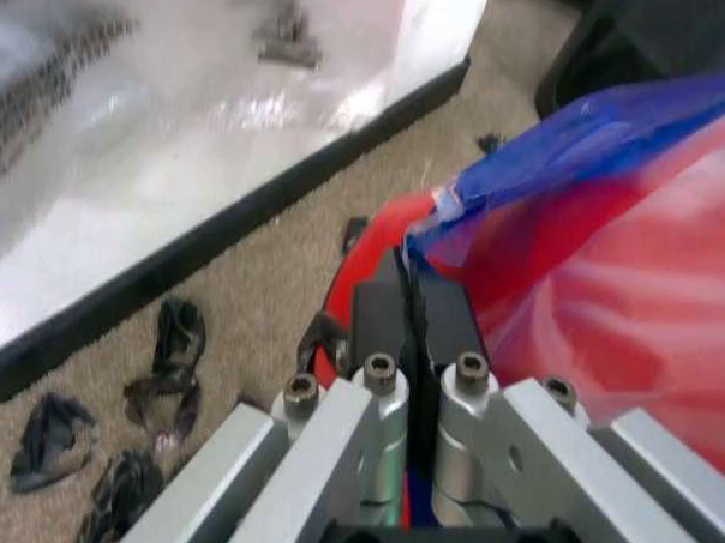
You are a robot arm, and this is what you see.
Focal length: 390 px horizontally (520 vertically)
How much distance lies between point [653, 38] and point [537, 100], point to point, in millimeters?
198

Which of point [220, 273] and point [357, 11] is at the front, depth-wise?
point [357, 11]

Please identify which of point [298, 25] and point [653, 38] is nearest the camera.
point [298, 25]

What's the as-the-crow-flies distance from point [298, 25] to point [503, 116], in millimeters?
538

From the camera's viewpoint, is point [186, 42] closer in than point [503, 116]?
Yes.

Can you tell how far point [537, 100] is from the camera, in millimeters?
723

